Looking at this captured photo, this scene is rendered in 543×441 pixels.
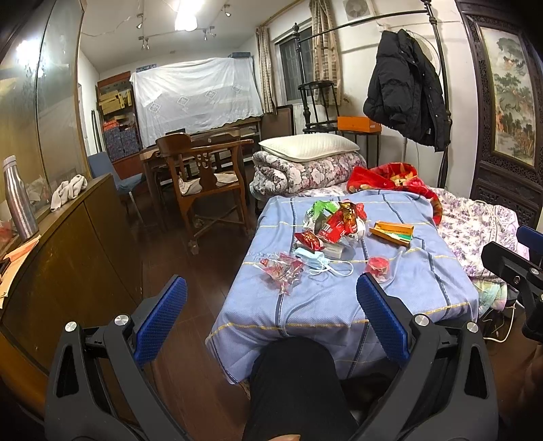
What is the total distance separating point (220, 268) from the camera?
121.0cm

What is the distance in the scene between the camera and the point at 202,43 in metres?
2.30

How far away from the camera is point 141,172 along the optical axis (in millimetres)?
2527

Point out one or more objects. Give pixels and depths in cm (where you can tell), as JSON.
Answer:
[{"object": "orange box", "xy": [391, 232], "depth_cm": 44.1}, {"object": "pillow", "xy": [309, 145], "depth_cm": 130.7}, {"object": "blue face mask", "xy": [313, 259], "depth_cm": 39.7}, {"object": "wooden chair", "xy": [203, 183], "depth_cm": 119.1}, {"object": "wooden cabinet", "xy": [78, 244]}, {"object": "clear red-printed wrapper", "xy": [283, 269]}]

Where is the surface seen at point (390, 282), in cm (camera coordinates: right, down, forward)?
(21.5, 11.9, 32.3)

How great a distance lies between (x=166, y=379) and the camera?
57.1 centimetres

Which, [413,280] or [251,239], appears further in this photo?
[251,239]

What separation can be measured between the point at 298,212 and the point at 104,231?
2.612 feet

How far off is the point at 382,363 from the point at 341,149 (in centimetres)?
142.0

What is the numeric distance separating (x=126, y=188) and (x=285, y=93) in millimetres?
2528

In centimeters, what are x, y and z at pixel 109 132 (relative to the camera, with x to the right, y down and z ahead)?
(-246.1, -128.3, 224.1)

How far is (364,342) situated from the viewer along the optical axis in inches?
10.75

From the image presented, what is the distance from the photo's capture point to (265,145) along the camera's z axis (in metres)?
1.42

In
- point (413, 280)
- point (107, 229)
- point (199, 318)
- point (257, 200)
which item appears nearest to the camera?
point (413, 280)

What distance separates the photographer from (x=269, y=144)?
4.612ft

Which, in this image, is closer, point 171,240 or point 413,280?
point 413,280

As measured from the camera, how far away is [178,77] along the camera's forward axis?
2410 millimetres

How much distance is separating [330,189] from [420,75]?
93.5 cm
